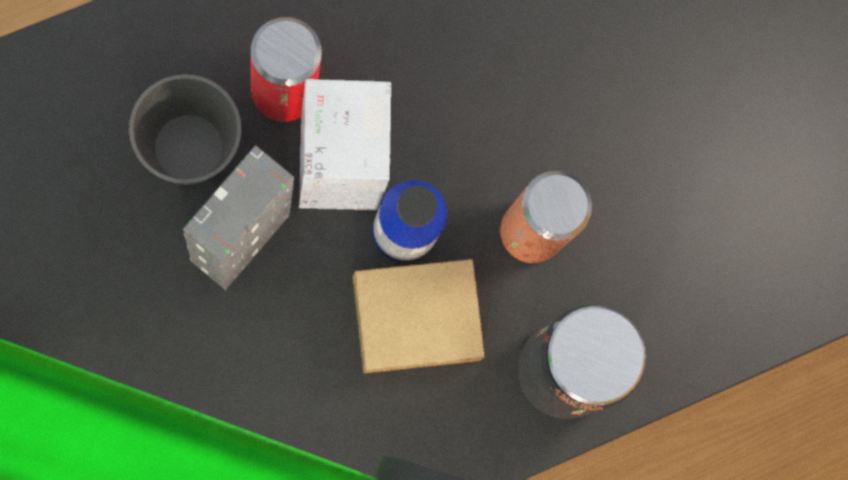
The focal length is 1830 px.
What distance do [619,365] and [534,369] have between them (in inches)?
3.03

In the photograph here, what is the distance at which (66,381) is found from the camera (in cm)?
94.1

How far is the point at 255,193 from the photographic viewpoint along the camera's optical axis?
1317 mm

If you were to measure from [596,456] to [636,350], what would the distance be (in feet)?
3.222

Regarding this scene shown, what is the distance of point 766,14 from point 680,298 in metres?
0.257

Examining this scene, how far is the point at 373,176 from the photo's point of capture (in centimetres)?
135.9

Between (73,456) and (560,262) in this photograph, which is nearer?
(73,456)

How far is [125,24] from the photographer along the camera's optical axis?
1.502 meters

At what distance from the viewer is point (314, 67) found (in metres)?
1.376

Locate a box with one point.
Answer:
[239,217]

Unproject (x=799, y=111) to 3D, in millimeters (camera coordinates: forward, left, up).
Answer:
(1543, -317, 108)

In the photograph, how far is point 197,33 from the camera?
1.506m

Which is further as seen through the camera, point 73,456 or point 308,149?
point 308,149

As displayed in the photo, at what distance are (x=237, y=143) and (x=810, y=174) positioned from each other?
1.590 feet

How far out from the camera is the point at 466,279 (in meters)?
1.461

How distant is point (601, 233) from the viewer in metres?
1.512

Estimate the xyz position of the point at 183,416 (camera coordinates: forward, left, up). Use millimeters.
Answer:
(964, 127, -93)

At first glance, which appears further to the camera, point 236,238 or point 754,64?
point 754,64
